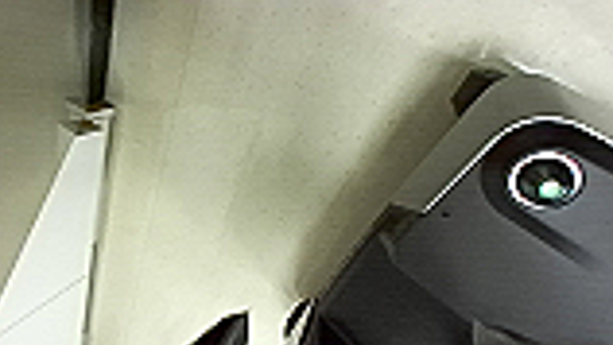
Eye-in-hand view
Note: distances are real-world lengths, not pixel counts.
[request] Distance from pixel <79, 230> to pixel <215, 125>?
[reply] roughly 54.2 centimeters
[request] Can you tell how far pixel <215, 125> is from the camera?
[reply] roughly 75.8 centimeters
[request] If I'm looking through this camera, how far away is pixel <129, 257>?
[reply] roughly 102.0 centimeters
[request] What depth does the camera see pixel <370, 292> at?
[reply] roughly 49.0 centimeters
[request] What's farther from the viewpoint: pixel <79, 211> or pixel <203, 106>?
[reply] pixel <79, 211>
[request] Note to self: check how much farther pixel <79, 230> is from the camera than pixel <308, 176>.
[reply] roughly 24.4 centimeters
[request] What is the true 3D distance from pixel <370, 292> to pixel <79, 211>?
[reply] roughly 81.3 centimeters
